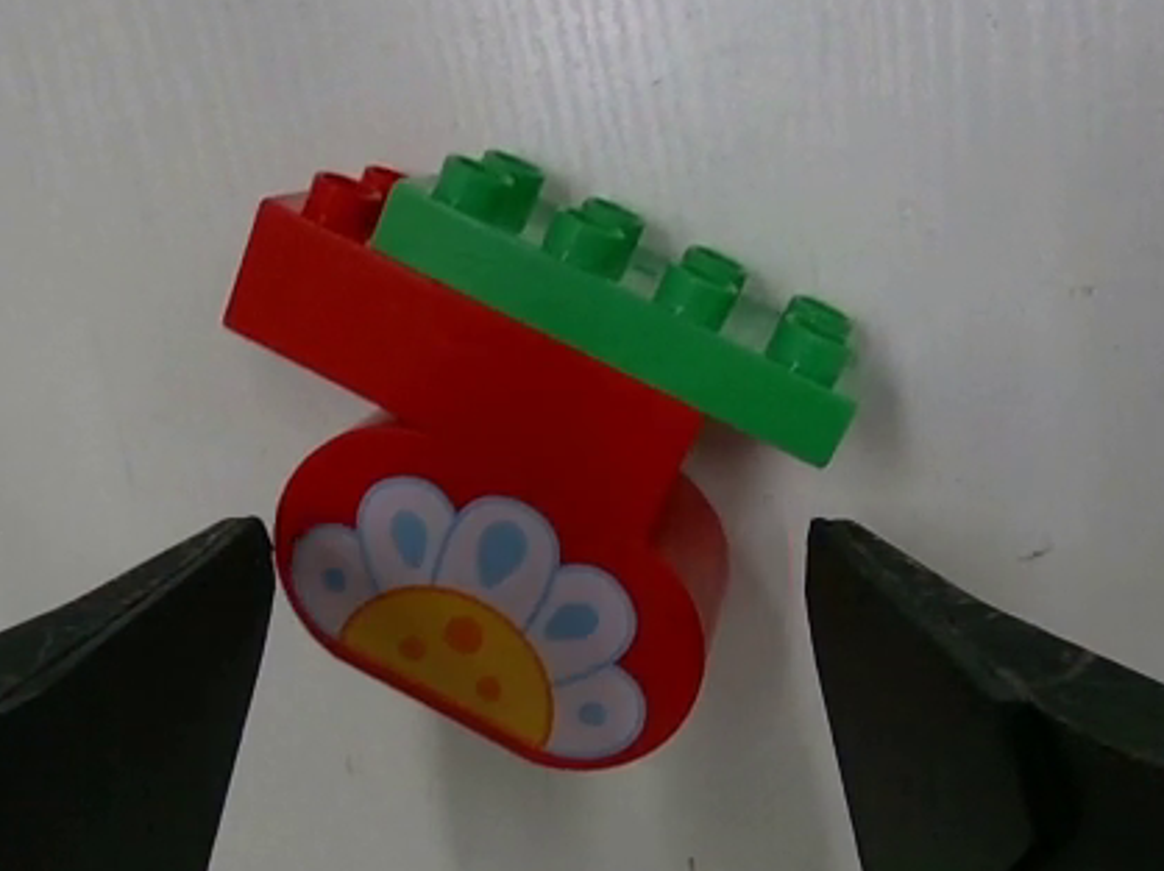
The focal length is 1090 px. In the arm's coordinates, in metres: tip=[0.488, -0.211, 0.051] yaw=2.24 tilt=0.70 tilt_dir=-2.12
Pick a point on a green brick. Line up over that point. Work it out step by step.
Green brick: at (680, 326)
Where the gripper would land: (530, 545)
Error right in the picture ≈ 0.021 m
Error up in the picture ≈ 0.032 m
Picture right, in the arm's axes = (cos(yaw), sin(yaw)) = (cos(2.24), sin(2.24)) = (-0.620, 0.784)
Picture up, in the arm's axes = (-sin(yaw), cos(yaw)) = (-0.784, -0.620)
Move = error right * picture right + error up * picture up = 0.021 * (-0.620, 0.784) + 0.032 * (-0.784, -0.620) = (-0.038, -0.003) m
Target = tip + move = (0.488, -0.211) + (-0.038, -0.003) = (0.450, -0.214) m
Length of the move = sqrt((-0.038)^2 + (-0.003)^2) = 0.038 m
Lined up already (within 0.02 m)? 0.038 >= 0.02, so no
